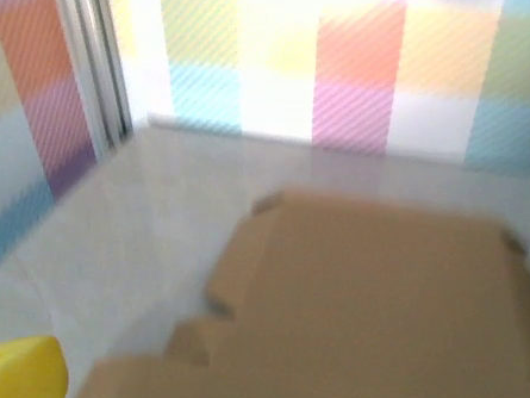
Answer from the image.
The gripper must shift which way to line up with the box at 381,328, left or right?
The box at 381,328? right.
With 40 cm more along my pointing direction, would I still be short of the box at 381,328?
No.
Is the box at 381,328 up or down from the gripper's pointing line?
You'd move down.
